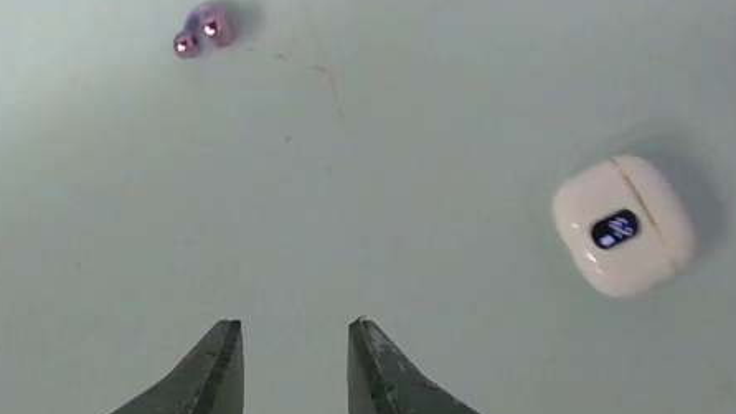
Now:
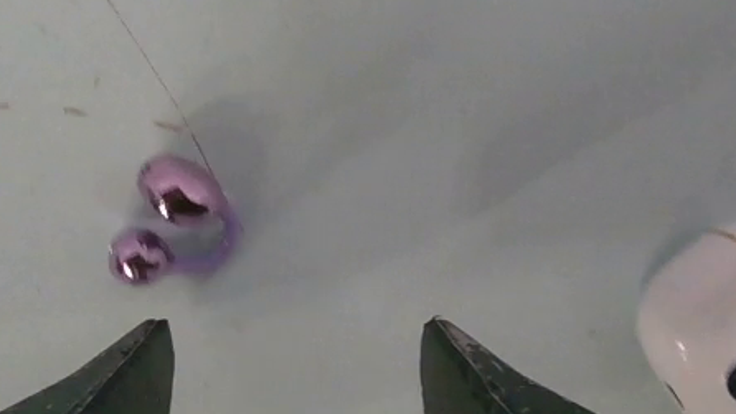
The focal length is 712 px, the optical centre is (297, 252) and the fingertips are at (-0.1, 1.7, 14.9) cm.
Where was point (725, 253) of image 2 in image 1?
[606, 173]
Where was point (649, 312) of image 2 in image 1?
[559, 207]
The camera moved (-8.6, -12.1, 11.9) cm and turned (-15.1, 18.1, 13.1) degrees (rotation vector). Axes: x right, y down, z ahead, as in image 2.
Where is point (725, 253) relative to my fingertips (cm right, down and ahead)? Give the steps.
Match in image 1: (606, 173)
Lens distortion: small
Without the rotation = (606, 173) rotated by (15.1, -18.1, -13.1) degrees = (331, -57)
Disparity in x = 331 − 725 = -394 px
Pixels from centre = 331 − 297 = 34 px
Depth = (focal length × move right − pixels from centre × move ahead) / disparity = (712 × (-8.6) − 34 × 11.9) / (-394) = (-6123.2 − 404.6) / (-394) = -6527.8 / (-394) = 16.6 cm
Right of the camera = (x − centre x) × depth / focal length = (725 − 297) × 16.6 / 712 = 10.0 cm
Down from the camera = (y − centre y) × depth / focal length = (253 − 252) × 16.6 / 712 = 0.0 cm
Offset = (right, down, depth) − fingertips = (10.0, 0.0, 16.6) − (-0.1, 1.7, 14.9) = (10.1, -1.7, 1.7) cm
Between the fingers? no
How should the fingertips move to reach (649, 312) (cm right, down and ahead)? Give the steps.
Match in image 1: (559, 207)
Lens distortion: small
Without the rotation = (559, 207) rotated by (15.1, -18.1, -13.1) degrees = (294, -14)
Disparity in x = 294 − 649 = -355 px
Pixels from centre = 294 − 297 = -3 px
Depth = (focal length × move right − pixels from centre × move ahead) / disparity = (712 × (-8.6) − (-3) × 11.9) / (-355) = (-6123.2 − (-35.7)) / (-355) = -6087.5 / (-355) = 17.1 cm
Right of the camera = (x − centre x) × depth / focal length = (649 − 297) × 17.1 / 712 = 8.5 cm
Down from the camera = (y − centre y) × depth / focal length = (312 − 252) × 17.1 / 712 = 1.4 cm
Offset = (right, down, depth) − fingertips = (8.5, 1.4, 17.1) − (-0.1, 1.7, 14.9) = (8.6, -0.3, 2.2) cm
Between the fingers? no
